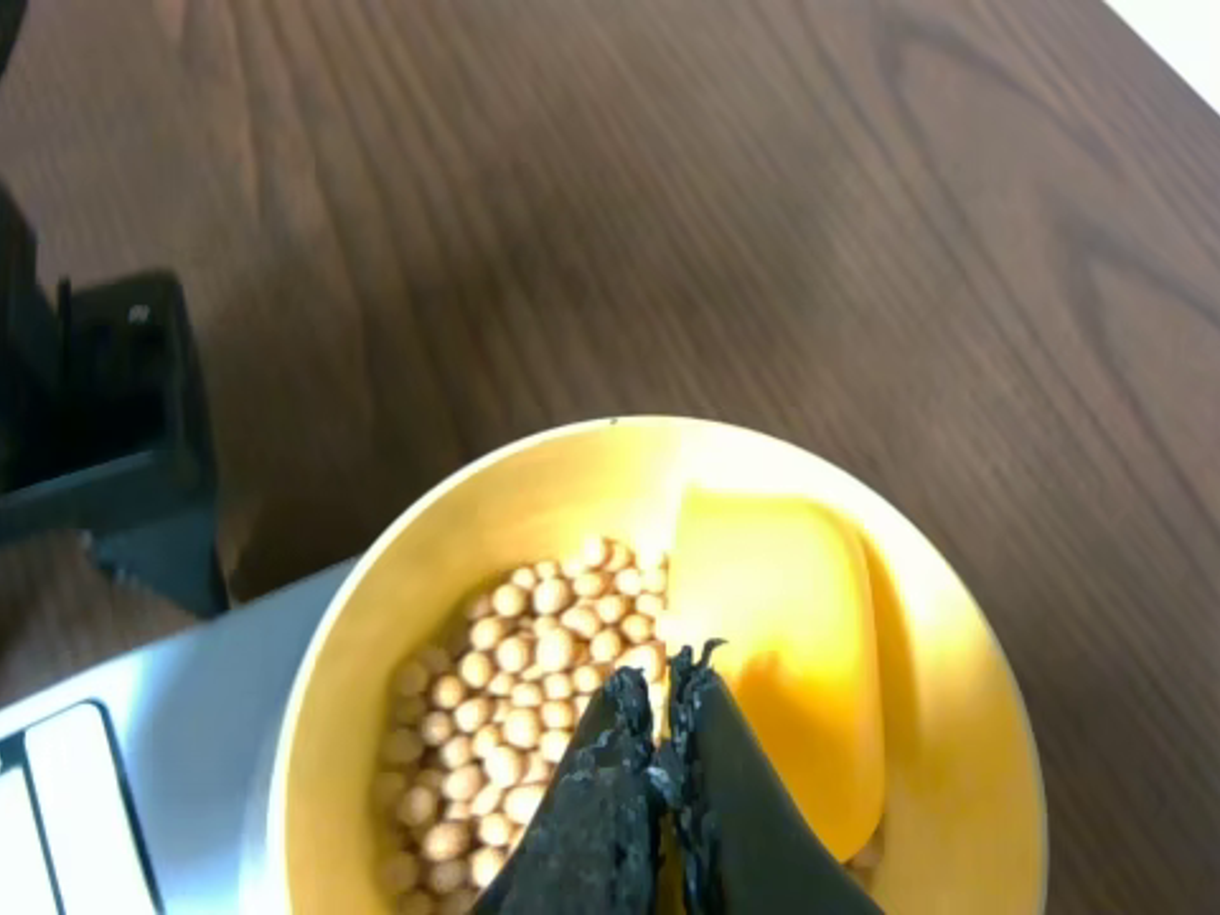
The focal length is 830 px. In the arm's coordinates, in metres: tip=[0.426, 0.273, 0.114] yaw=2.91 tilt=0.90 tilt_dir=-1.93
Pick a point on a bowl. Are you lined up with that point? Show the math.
Bowl: at (585, 481)
Going straight down, the gripper lands at: (555, 811)
Error right in the picture: about -0.003 m
Error up in the picture: about 0.052 m
Picture right, in the arm's axes = (cos(yaw), sin(yaw)) = (cos(2.91), sin(2.91)) = (-0.973, 0.230)
Picture up, in the arm's axes = (-sin(yaw), cos(yaw)) = (-0.230, -0.973)
Move = error right * picture right + error up * picture up = -0.003 * (-0.973, 0.230) + 0.052 * (-0.230, -0.973) = (-0.009, -0.051) m
Target = tip + move = (0.426, 0.273) + (-0.009, -0.051) = (0.417, 0.222) m
Length of the move = sqrt((-0.009)^2 + (-0.051)^2) = 0.052 m
Lined up (within 0.02 m)? 0.052 >= 0.02, so no
